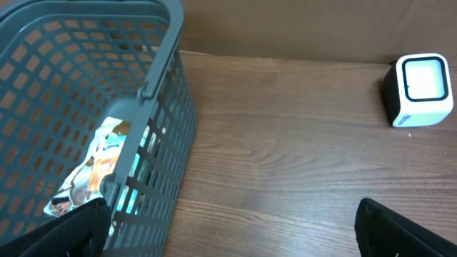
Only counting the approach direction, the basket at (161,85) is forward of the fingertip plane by 17.9 cm.
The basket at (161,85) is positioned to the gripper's left.
